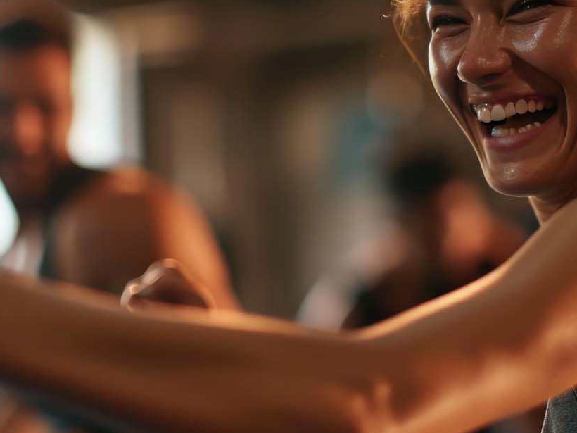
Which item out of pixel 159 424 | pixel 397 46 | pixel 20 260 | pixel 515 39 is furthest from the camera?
pixel 397 46

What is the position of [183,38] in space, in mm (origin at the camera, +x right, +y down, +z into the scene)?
(-598, -1013, 7131)

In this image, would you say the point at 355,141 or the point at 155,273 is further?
the point at 355,141

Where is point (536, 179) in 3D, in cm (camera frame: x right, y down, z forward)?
(21, -3, 103)

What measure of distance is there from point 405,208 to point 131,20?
4.01 metres

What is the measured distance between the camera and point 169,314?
2.26 feet

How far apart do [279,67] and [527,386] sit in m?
6.70

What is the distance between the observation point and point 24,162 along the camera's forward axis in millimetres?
2774

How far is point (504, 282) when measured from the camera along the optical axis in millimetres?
736

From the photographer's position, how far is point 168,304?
40.6 inches

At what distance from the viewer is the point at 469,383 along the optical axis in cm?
68

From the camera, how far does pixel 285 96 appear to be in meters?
7.38

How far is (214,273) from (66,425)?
0.42 metres

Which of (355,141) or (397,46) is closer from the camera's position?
(397,46)

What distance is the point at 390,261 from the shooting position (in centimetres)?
326

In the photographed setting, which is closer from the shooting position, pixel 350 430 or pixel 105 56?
pixel 350 430

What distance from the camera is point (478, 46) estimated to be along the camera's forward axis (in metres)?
0.98

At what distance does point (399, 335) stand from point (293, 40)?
21.9 ft

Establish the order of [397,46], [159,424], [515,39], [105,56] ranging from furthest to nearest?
[105,56] > [397,46] > [515,39] > [159,424]

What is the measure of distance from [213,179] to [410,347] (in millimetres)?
6598

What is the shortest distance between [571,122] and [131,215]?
1.59 metres

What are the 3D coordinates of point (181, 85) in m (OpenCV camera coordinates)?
(-0.61, -0.74, 7.13)

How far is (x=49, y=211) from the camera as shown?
2.66 meters
